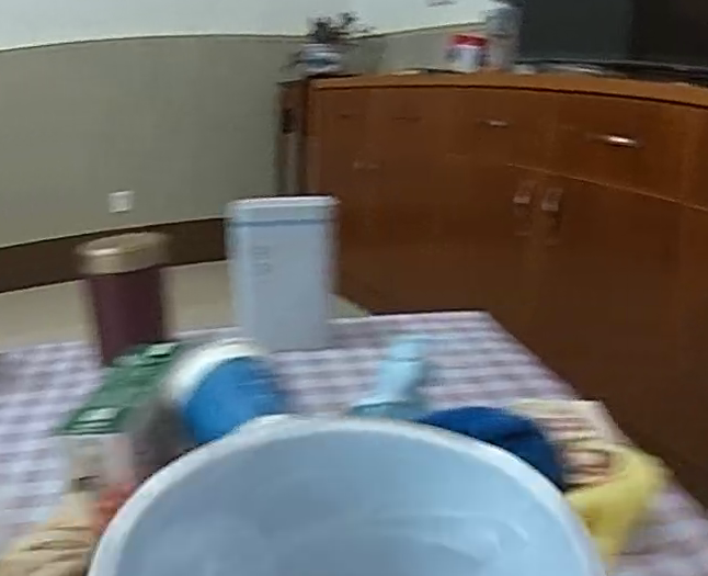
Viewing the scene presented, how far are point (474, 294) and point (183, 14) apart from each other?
176.8 centimetres

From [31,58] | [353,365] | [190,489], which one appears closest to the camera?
[190,489]

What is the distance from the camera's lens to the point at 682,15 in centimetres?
132.5

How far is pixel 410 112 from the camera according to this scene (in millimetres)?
1859

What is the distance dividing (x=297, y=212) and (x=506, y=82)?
3.607 feet

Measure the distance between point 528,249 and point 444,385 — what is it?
1.046m

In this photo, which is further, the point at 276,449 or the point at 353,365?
the point at 353,365

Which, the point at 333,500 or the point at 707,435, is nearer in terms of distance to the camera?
the point at 333,500

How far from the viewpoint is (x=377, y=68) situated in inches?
106.81

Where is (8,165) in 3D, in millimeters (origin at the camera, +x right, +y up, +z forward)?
(-1348, 550, 2398)

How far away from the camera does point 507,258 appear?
1.554 meters

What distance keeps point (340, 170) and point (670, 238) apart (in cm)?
132.9

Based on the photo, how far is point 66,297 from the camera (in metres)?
2.416

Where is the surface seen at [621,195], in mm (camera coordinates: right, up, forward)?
(513, 197, 1226)

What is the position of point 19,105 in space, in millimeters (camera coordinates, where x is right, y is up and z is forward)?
(-1289, 780, 2359)

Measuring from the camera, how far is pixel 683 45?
1.339m

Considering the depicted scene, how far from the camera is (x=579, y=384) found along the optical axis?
4.504 ft

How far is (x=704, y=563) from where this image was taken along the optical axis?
0.959 feet

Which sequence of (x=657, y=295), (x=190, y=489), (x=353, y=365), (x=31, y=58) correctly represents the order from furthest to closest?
(x=31, y=58) → (x=657, y=295) → (x=353, y=365) → (x=190, y=489)

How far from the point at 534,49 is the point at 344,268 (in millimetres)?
984

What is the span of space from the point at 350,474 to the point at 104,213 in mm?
2729

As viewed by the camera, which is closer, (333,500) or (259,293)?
(333,500)

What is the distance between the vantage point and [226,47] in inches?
105.08
